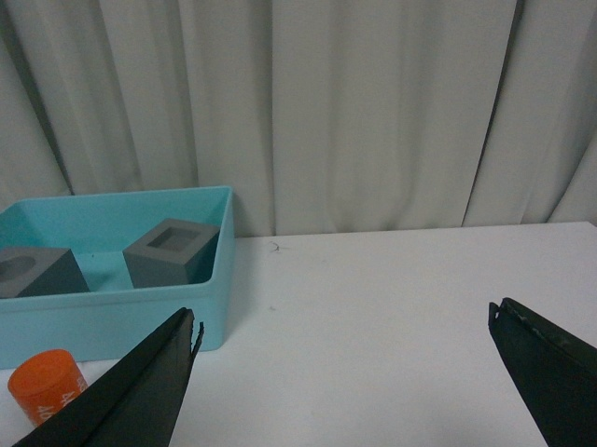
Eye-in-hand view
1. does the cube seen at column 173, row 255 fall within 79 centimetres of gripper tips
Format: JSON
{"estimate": true}
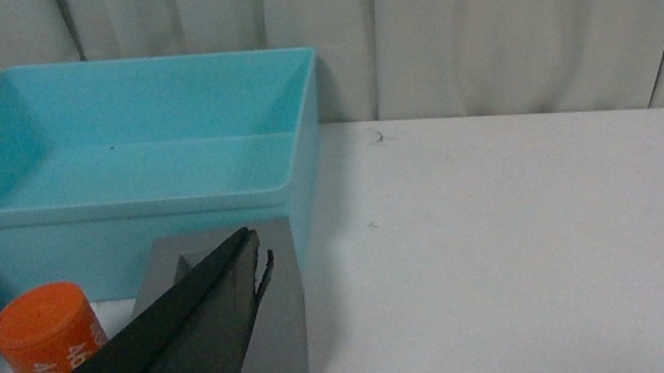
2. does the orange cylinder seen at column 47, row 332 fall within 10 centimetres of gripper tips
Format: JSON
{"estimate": false}
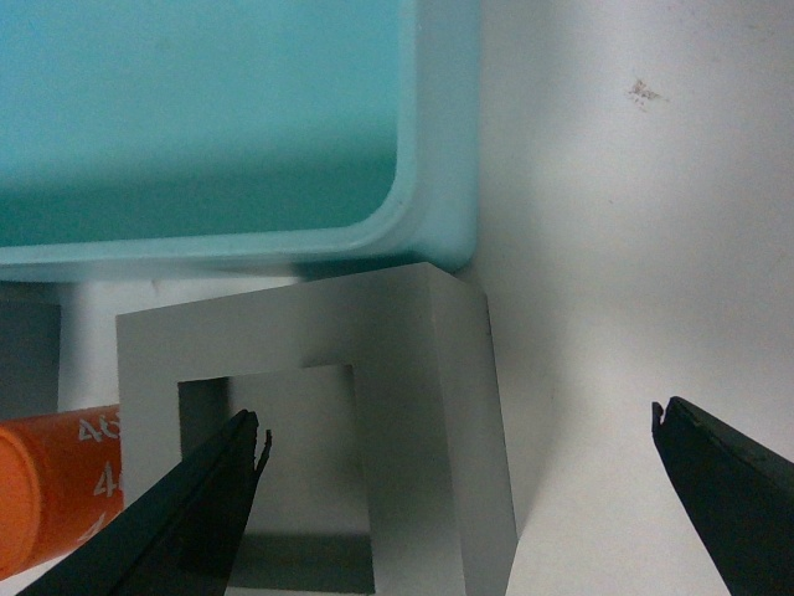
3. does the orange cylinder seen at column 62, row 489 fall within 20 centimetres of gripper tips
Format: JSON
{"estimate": true}
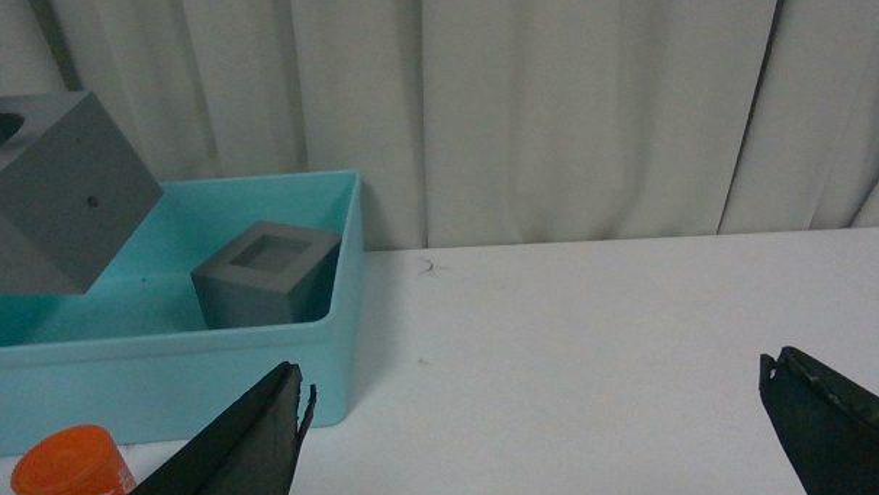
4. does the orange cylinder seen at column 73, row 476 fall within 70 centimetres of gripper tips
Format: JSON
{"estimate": true}
